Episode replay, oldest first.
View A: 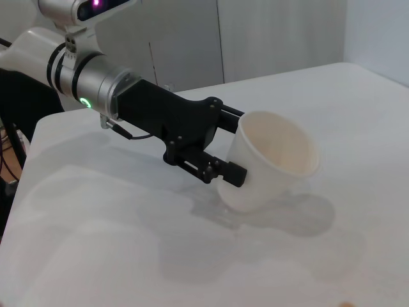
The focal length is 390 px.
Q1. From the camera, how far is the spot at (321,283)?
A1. The depth is 319 mm.

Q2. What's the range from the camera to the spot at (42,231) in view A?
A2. About 402 mm from the camera.

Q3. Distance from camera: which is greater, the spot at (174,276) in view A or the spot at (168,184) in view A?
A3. Looks like the spot at (168,184) in view A.

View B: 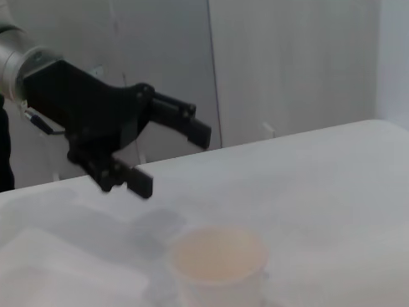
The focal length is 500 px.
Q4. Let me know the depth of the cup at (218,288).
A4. The depth is 343 mm.

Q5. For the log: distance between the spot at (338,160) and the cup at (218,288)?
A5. Estimated: 391 mm.

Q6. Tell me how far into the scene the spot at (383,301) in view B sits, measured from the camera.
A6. Its depth is about 432 mm.

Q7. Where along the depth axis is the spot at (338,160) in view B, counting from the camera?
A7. Looks like 686 mm.

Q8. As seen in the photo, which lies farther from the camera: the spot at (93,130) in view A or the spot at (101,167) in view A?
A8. The spot at (93,130) in view A is the farther one.

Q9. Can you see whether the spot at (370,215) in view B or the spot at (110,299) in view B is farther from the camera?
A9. The spot at (370,215) in view B is more distant.

